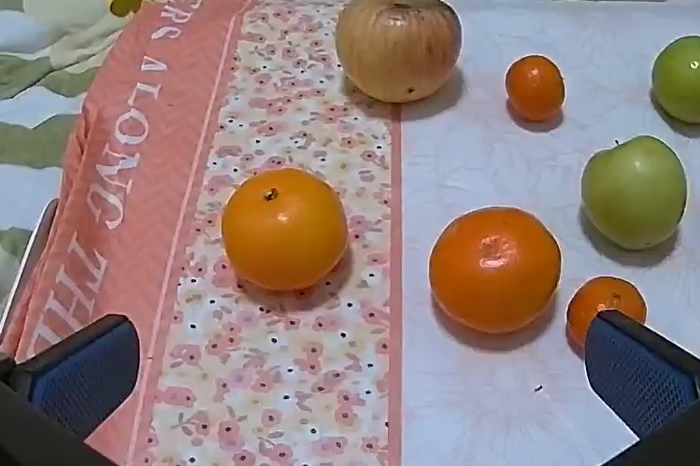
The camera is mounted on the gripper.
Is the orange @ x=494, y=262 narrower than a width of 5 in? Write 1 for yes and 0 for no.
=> 1
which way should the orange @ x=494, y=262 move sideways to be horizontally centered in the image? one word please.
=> left
